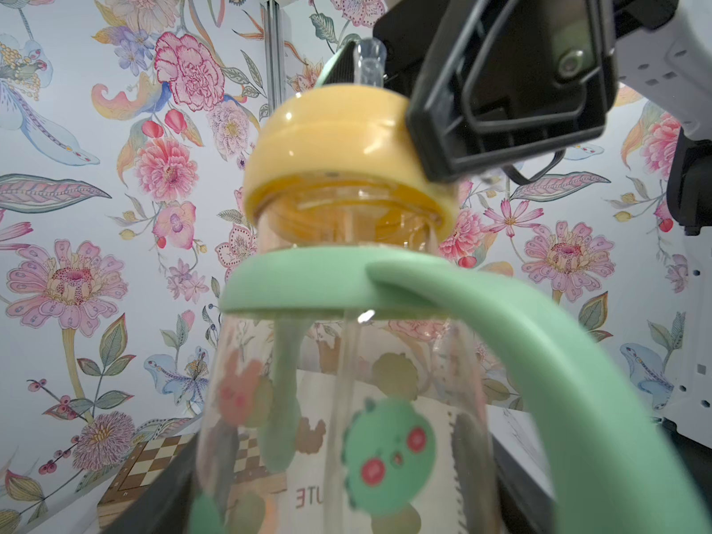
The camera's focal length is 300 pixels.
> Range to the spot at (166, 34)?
579 millimetres
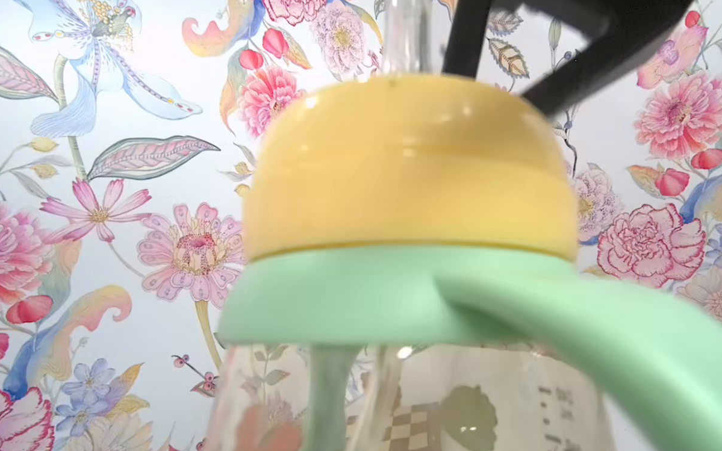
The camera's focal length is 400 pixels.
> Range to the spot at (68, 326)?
523 millimetres
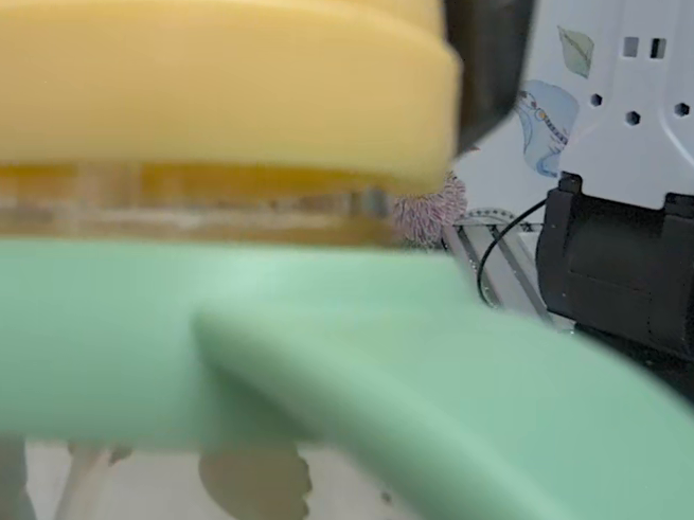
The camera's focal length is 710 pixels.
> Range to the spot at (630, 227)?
380 millimetres
